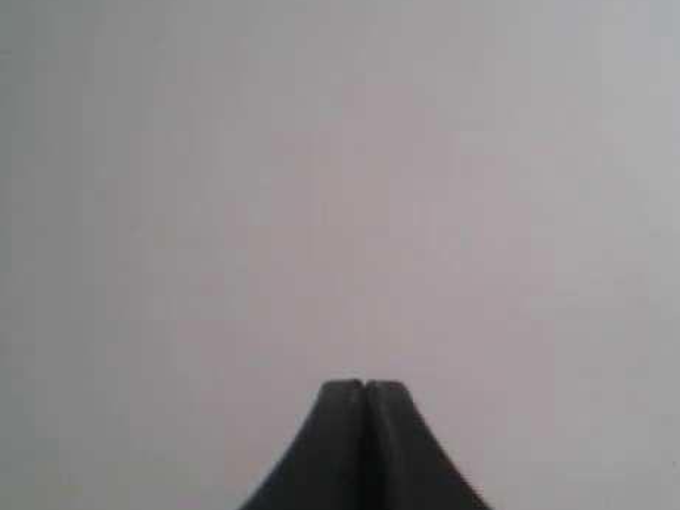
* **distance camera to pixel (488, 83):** 61.6 cm
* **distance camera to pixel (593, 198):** 64.0 cm
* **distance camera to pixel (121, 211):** 62.8 cm
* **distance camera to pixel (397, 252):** 64.3 cm
